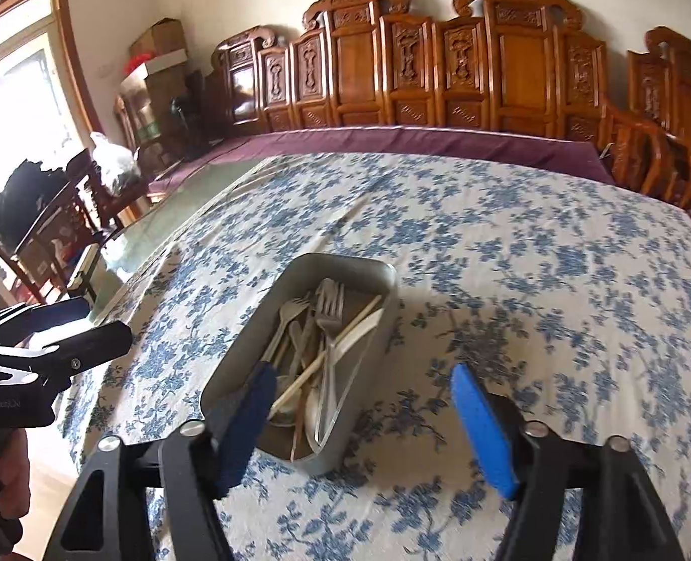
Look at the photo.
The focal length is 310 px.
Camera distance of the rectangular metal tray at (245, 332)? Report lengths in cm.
Its depth is about 28.3cm.
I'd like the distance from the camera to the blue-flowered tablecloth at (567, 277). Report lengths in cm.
Somewhere near 30.7cm.
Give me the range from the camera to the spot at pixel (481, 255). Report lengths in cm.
36.3cm or so.
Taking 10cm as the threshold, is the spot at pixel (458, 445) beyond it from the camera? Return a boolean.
true
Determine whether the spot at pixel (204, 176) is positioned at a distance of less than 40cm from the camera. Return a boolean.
false
